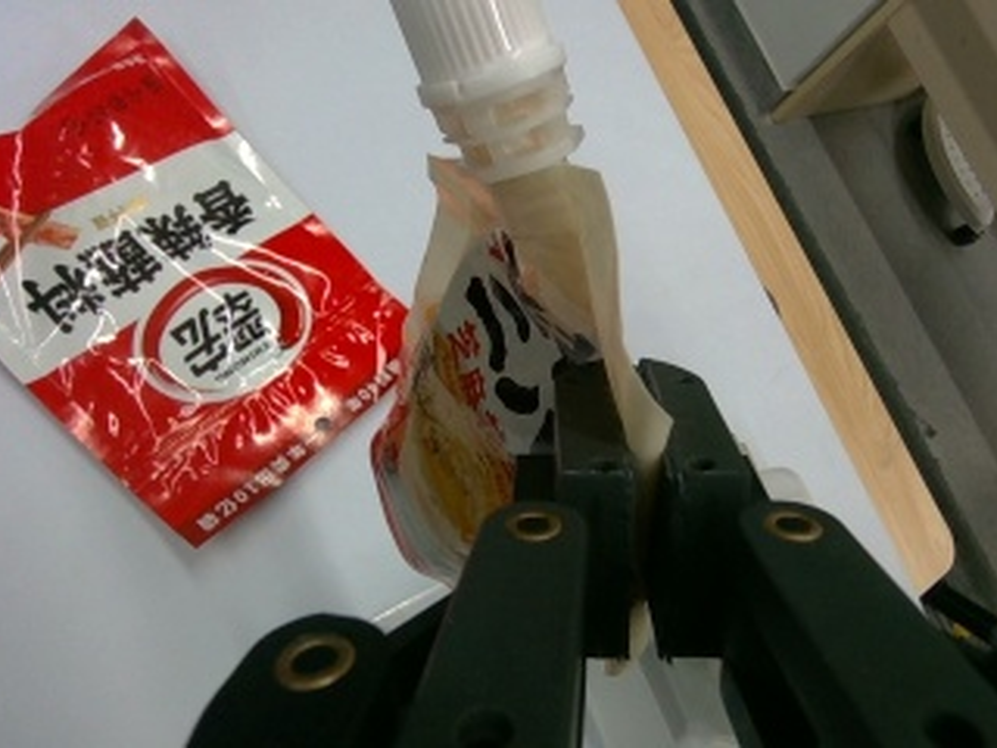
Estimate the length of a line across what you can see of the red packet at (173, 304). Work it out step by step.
Actual size ~ 18.8 cm
Opposite edges: (16, 133), (311, 453)
Apparent size = sqrt((311 - 16)**2 + (453 - 133)**2) = 435 px
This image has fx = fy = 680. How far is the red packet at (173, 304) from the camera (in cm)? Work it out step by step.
Distance from the camera = focal length * actual size / apparent size = 680 * 18.8 / 435 = 29.4 cm
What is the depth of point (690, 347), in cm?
45.8
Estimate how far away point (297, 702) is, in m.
0.05
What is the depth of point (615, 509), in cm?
7.8
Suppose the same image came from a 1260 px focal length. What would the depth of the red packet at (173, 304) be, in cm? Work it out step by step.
Distance from the camera = focal length * actual size / apparent size = 1260 * 18.8 / 435 = 54.5 cm
